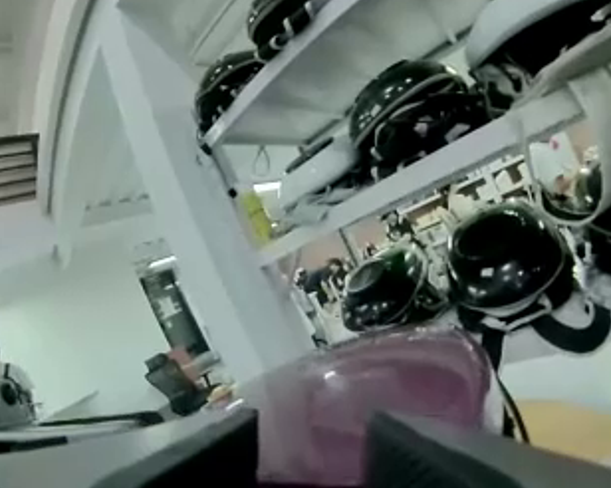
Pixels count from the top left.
Of the spot at pixel <114, 270> and the spot at pixel <197, 395>, which lies nearer to the camera?

The spot at pixel <197, 395>

Of the spot at pixel <250, 108> and the spot at pixel <193, 0>, which lies nearer to the camera?

The spot at pixel <250, 108>

Of the spot at pixel <173, 369> and the spot at pixel <118, 264>, which lies nearer to the camera?

The spot at pixel <173, 369>

Does the gap between the lens and the spot at pixel <129, 362> exceed 2.3 m? (Y/N)

Y

What's the 3D distance the spot at pixel <193, 0> to the spot at pixel <173, 369>? A rough figure will do.

3.6 m

For the log: distance between the spot at pixel <118, 264> and the spot at pixel <197, 395>? A rough figure will do.

2.2 m

